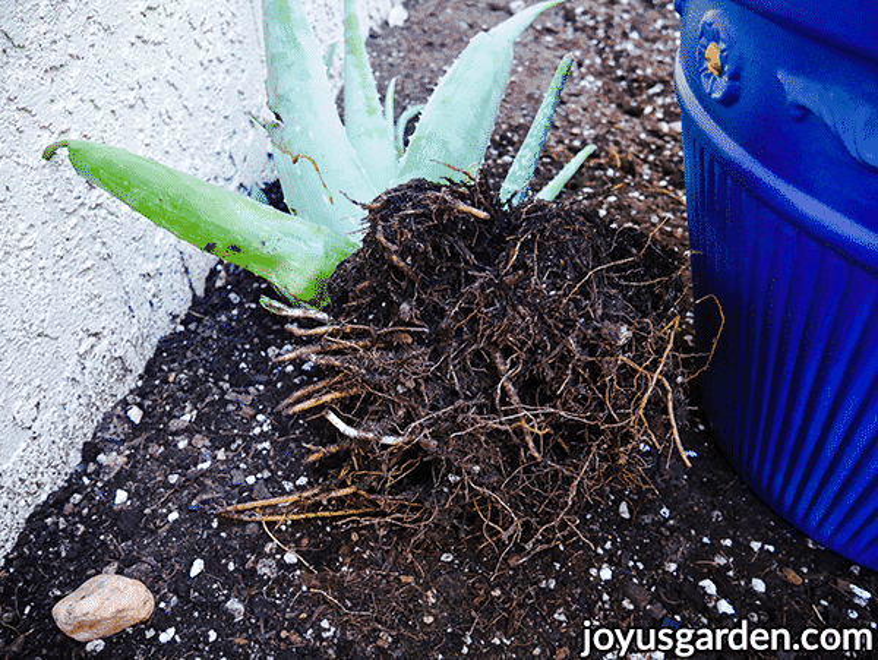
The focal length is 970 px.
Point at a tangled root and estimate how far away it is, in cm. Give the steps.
Position in the image: (495, 365)
Opposite edges: (284, 409), (675, 321)
Size in pixels = sqrt((675 - 284)**2 + (409 - 321)**2) = 401 px
True size ~ 25.4 cm
Distance from the camera = focal length * true size / size in pixels = 970 * 25.4 / 401 = 61.4 cm
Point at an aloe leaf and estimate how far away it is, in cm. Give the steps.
Position in the image: (215, 220)
Opposite edges: (49, 147), (332, 270)
Size in pixels = sqrt((332 - 49)**2 + (270 - 147)**2) = 309 px
True size ~ 19.8 cm
Distance from the camera = focal length * true size / size in pixels = 970 * 19.8 / 309 = 62.2 cm
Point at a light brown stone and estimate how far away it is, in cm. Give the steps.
Position in the image: (103, 608)
Opposite edges: (54, 619), (151, 594)
Size in pixels = sqrt((151 - 54)**2 + (619 - 594)**2) = 100 px
True size ~ 6.1 cm
Distance from the camera = focal length * true size / size in pixels = 970 * 6.1 / 100 = 59.2 cm
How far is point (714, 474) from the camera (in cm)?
69.2
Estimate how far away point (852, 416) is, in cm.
55.8
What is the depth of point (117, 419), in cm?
69.1
